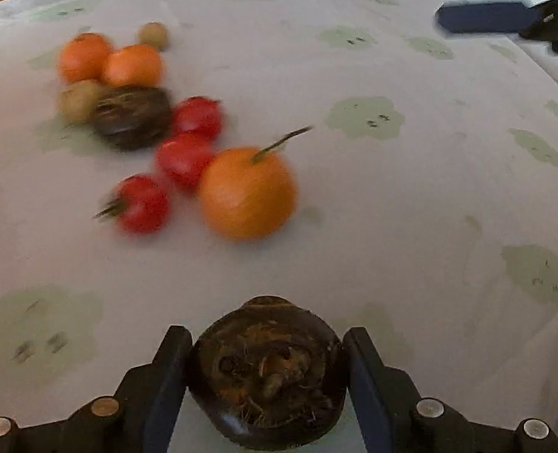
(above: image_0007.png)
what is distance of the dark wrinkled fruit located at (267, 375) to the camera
9.5 cm
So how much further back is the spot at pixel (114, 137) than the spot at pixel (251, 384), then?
7.8 cm
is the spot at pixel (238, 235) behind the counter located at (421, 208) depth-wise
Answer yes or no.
no
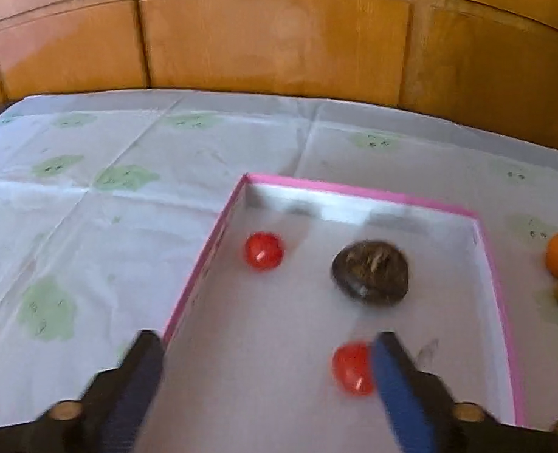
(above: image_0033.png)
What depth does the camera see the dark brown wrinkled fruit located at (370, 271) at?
21.9 cm
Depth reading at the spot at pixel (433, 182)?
33.7 cm
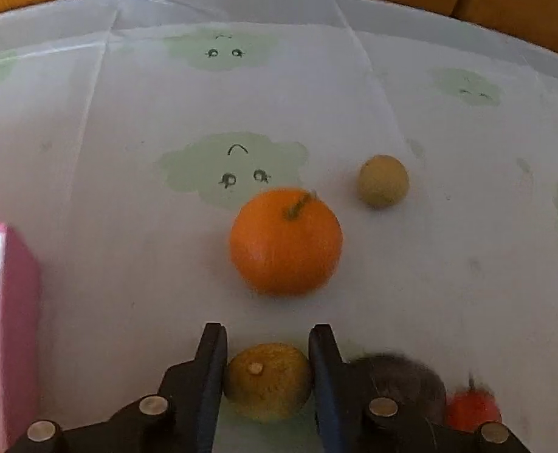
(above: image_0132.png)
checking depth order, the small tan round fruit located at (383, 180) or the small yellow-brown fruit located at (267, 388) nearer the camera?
the small yellow-brown fruit
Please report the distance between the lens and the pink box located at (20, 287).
10.4 cm
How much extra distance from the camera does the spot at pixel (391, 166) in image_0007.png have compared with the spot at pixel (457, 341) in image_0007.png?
6.0 cm
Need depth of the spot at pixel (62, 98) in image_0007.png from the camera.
17.7 cm
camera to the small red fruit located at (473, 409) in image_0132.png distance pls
10.9 cm
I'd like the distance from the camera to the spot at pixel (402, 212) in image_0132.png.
17.1 cm
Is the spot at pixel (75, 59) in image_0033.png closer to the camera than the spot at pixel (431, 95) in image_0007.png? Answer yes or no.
no
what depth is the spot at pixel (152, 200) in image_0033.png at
30.9 cm
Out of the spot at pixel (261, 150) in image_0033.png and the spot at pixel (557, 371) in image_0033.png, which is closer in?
the spot at pixel (557, 371) in image_0033.png
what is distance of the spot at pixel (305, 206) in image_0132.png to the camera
12.4 cm
